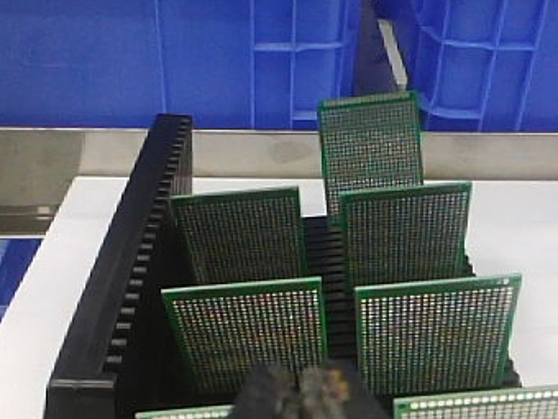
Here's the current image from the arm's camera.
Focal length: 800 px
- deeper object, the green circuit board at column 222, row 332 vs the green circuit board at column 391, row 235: the green circuit board at column 391, row 235
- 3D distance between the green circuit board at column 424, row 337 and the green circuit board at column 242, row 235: 4.6 in
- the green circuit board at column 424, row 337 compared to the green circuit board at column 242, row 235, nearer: the green circuit board at column 424, row 337
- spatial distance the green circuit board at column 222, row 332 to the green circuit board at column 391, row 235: 4.3 in
